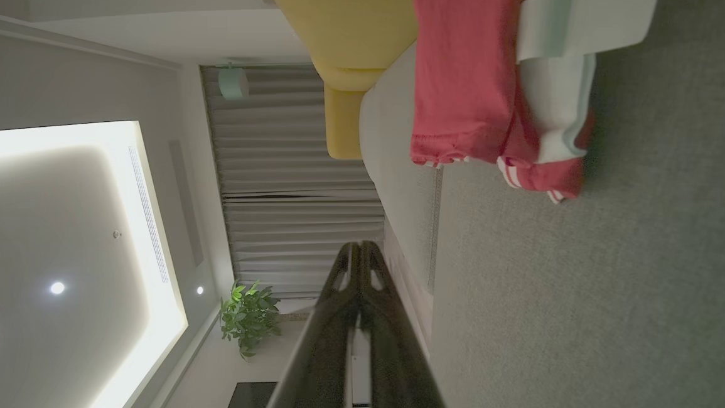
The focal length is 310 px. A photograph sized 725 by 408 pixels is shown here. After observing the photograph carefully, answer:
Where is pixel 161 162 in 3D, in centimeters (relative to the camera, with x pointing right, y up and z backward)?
(-198.6, 40.7, -302.7)

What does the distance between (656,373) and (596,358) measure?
30 mm

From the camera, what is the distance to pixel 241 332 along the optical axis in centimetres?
337.0

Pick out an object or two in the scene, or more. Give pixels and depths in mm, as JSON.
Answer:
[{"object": "garment", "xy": [464, 70], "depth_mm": 180}]

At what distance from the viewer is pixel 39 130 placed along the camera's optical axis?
1763 millimetres

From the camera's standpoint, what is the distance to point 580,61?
0.424 feet

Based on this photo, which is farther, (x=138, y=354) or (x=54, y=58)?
(x=138, y=354)

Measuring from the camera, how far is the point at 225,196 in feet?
12.53

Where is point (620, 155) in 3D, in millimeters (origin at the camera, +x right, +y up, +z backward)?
(112, 21, -135)

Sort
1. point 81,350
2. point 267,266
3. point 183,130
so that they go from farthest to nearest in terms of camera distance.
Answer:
point 267,266 → point 183,130 → point 81,350

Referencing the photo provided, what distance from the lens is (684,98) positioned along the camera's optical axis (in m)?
0.11

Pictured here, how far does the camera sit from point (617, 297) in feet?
0.44

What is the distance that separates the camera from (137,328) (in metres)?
2.48

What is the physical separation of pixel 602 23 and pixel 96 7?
7.373 feet

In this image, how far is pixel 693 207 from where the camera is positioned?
0.345 ft

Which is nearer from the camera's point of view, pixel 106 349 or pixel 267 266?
pixel 106 349

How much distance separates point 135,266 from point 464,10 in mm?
3105

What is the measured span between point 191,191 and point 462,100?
393.1 cm
